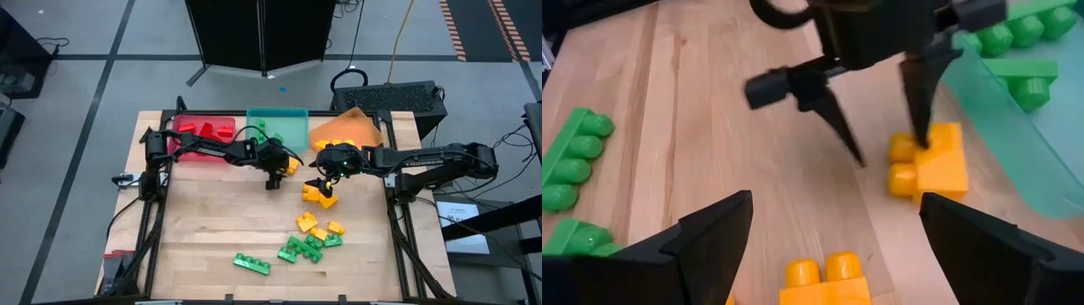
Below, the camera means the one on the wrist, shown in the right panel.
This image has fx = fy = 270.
- how far do I still have to push forward to be even with the studs at <905, 151>
Answer in mm.
- 124 millimetres
- Sideways move to line up with the studs at <905, 151>, please. Answer in mm.
- 67 millimetres to the right
